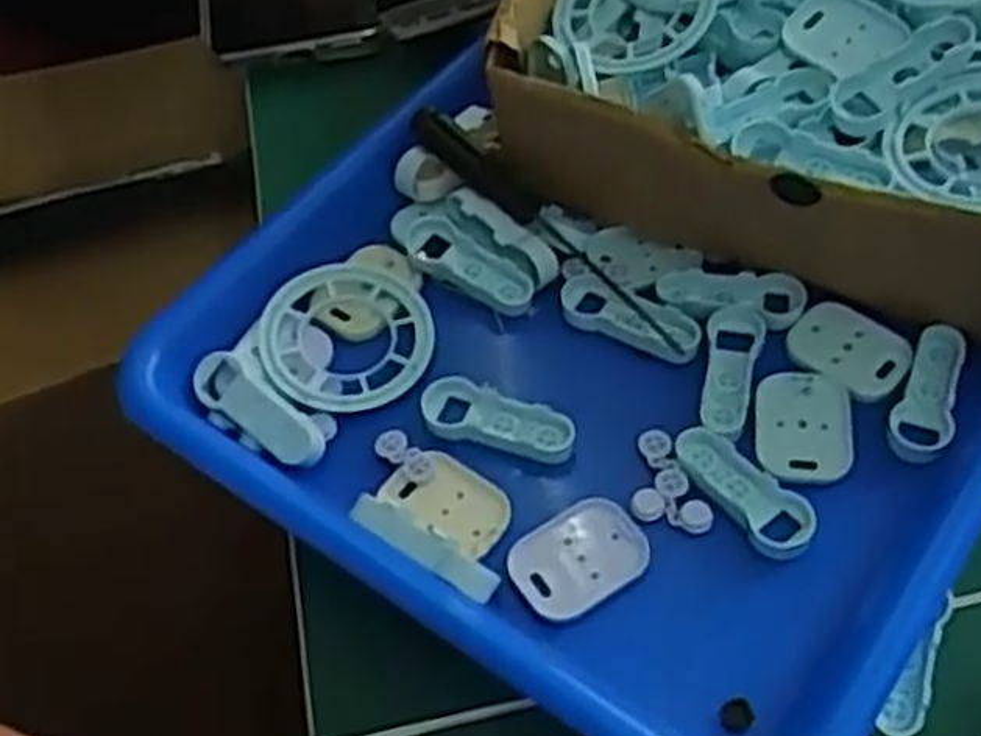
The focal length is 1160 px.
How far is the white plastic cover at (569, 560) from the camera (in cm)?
34.7
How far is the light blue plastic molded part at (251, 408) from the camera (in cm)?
37.6
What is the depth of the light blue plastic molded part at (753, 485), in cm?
35.4
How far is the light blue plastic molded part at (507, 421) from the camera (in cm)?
37.4
